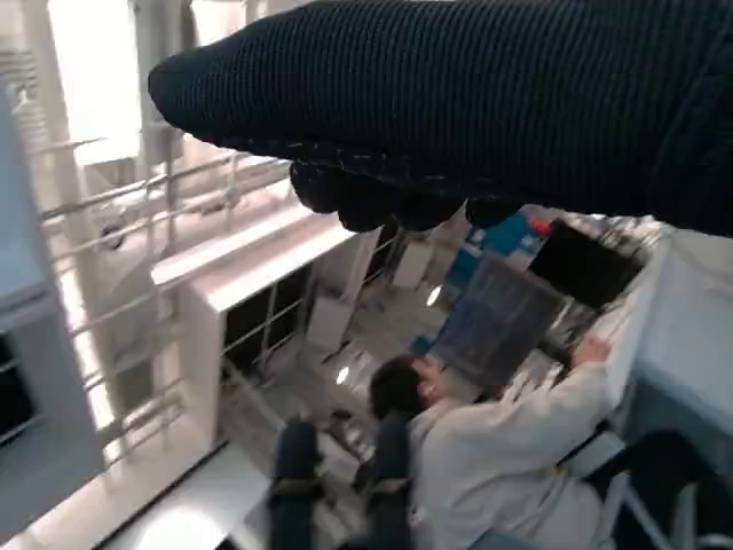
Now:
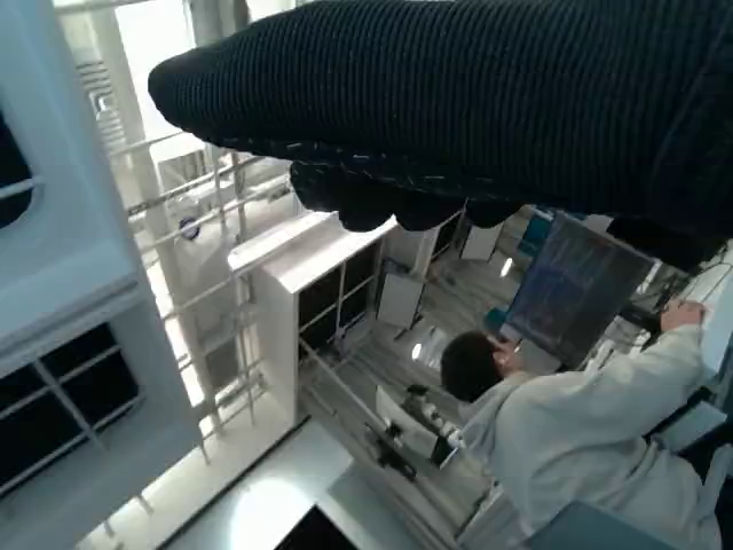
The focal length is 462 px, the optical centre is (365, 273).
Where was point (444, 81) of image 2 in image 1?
on the gripper
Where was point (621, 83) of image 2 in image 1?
on the gripper
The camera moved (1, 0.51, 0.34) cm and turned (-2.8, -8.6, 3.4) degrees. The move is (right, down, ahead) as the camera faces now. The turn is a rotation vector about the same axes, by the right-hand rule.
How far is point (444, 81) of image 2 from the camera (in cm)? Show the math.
Match in image 1: it moves with the camera, so can't triangulate
Estimated depth ≈ 6.0 cm
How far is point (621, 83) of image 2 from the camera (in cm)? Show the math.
Match in image 1: it moves with the camera, so can't triangulate
Estimated depth ≈ 5.2 cm
